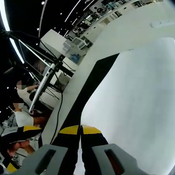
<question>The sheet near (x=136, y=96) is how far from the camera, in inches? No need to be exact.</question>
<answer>Approximately 5 inches.</answer>
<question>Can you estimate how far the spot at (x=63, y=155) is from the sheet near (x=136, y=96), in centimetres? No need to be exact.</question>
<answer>Roughly 13 centimetres.</answer>
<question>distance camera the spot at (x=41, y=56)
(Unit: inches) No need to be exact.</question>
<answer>It's roughly 13 inches from the lens.</answer>
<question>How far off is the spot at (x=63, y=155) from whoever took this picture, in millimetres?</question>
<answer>The depth is 43 millimetres.</answer>
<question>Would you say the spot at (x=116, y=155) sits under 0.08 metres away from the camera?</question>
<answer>yes</answer>
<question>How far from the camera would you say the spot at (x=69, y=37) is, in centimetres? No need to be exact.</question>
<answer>Somewhere near 415 centimetres.</answer>
